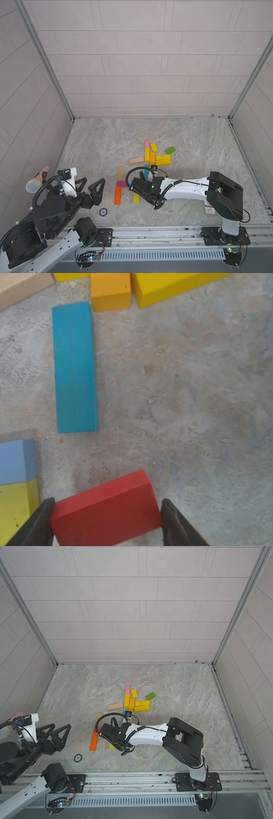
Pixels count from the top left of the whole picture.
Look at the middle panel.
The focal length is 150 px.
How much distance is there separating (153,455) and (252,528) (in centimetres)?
8.2

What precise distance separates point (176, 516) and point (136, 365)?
97mm

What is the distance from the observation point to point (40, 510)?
71 mm

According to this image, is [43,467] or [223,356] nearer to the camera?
[43,467]

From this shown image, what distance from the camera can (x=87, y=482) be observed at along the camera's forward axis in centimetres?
11.3

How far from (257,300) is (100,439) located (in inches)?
6.03

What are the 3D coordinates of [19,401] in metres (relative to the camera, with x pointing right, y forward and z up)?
(-0.099, 0.113, 0.007)

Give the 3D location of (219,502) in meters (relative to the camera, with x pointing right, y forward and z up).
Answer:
(0.058, 0.122, -0.063)

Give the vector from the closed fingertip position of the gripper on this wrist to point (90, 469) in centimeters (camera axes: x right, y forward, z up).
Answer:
(-1.8, 2.4, 1.1)

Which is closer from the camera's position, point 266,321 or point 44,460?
point 44,460

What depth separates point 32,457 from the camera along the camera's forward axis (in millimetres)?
105

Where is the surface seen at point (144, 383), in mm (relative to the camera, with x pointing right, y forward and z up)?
(5, 125, 19)

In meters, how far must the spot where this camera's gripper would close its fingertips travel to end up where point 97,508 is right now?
0.016

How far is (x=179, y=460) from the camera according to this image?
122 mm

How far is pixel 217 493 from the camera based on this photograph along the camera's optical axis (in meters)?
0.122

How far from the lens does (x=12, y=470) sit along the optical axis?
0.094 m

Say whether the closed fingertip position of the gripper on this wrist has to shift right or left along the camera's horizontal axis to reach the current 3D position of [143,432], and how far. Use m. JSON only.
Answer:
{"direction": "right", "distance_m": 0.023}

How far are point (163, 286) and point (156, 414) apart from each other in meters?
0.085

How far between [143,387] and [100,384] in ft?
0.113

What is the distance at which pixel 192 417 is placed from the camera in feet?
0.414

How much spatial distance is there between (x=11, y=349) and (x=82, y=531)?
0.142m

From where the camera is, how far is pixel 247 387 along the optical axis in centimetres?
13.2

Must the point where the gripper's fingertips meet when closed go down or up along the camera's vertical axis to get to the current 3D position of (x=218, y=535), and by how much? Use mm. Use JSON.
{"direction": "down", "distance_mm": 29}

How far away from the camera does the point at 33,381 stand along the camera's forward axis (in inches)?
4.56

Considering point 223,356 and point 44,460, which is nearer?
point 44,460
